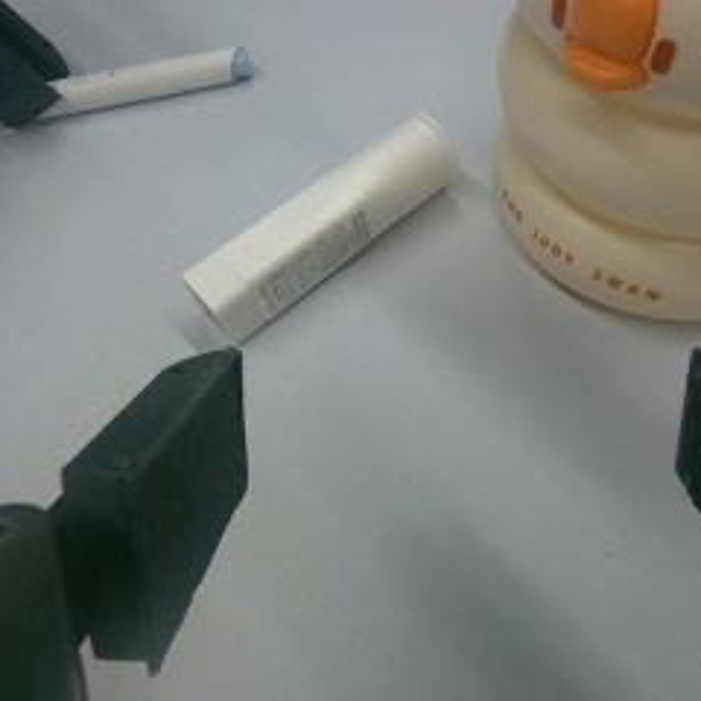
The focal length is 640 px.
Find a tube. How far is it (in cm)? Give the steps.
Location: (322, 226)
Endpoints: (208, 311), (444, 134)
Size in pixels = sqrt((444 - 208)^2 + (311 - 134)^2) = 295 px
Physical size: about 8.8 cm
Distance = focal length * physical size / size in pixels = 640 * 8.8 / 295 = 19.1 cm
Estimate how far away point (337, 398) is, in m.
0.173
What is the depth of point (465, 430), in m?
0.165
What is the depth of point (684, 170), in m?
0.128
